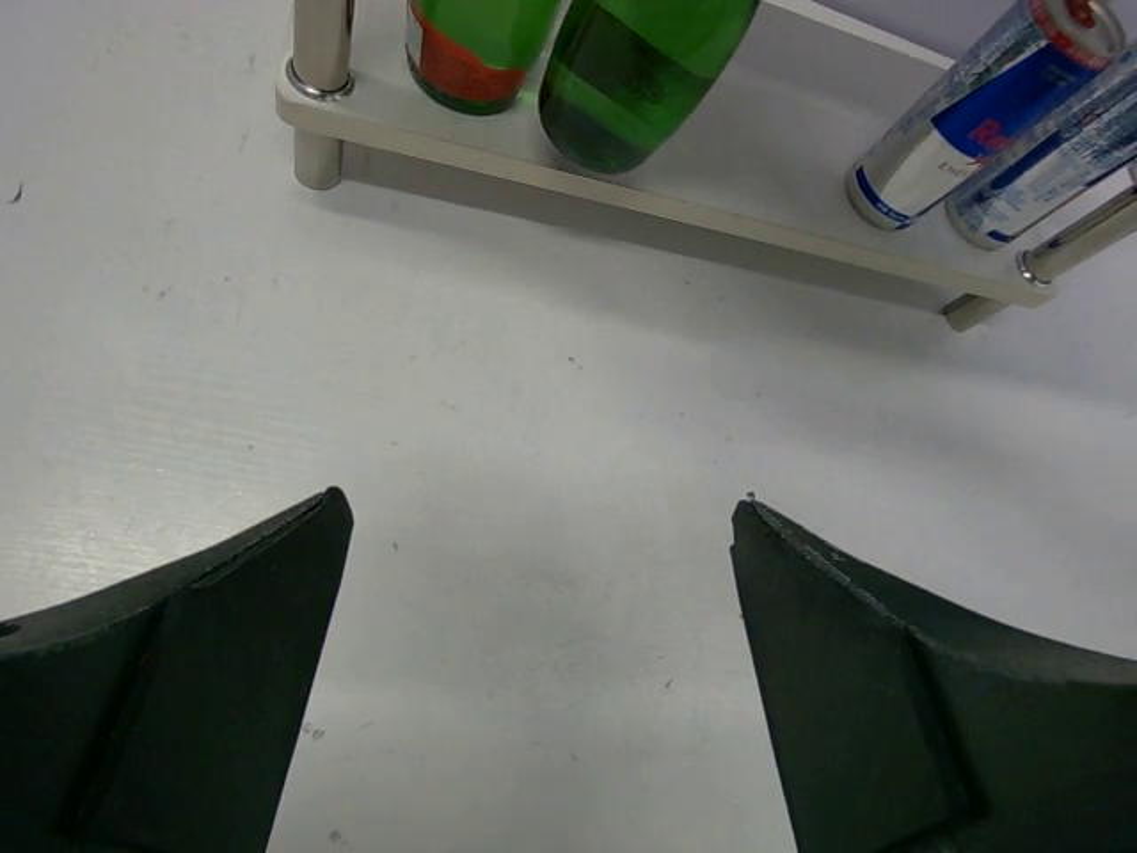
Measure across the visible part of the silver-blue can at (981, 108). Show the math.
Real span ≈ 5.0 cm
Endpoints: (948, 71), (1011, 141)
Span in pixels = √((1011 − 948)² + (141 − 71)²) = 94 px
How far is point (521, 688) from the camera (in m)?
0.316
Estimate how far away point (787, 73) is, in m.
0.451
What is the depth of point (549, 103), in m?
0.309
